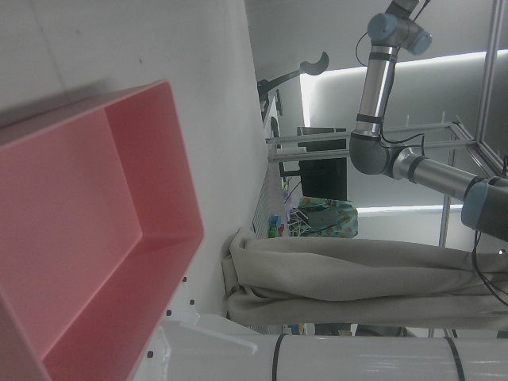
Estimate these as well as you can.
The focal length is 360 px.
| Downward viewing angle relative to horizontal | 12 degrees |
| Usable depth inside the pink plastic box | 0.100 m |
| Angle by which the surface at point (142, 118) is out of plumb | 1 degree |
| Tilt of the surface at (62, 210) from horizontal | 1 degree |
